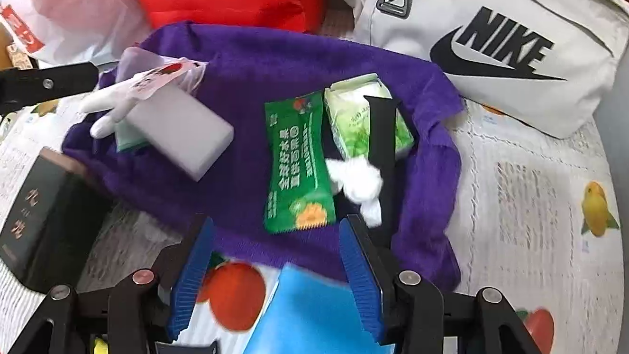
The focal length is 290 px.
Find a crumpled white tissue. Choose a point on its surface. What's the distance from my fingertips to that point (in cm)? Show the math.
Where the fingertips would meet: pixel (279, 226), depth ≈ 12.9 cm
Crumpled white tissue: pixel (356, 180), depth ≈ 18.6 cm
Ahead = object depth − fingertip depth = 18.6 − 12.9 = 5.7 cm
Right of the fingertips ≈ 5.1 cm
Down from the fingertips ≈ -1.4 cm
Straight-line distance = √(ahead² + right² + down²) = √(5.7² + 5.1² + (-1.4)²) = 7.8 cm
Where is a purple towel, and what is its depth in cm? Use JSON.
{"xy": [270, 61], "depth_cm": 30.6}
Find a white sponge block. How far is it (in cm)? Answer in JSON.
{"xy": [180, 132], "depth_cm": 22.4}
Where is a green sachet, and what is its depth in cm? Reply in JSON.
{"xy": [299, 165], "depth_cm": 22.3}
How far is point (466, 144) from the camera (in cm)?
22.5
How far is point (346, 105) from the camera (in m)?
0.232
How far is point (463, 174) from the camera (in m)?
0.210
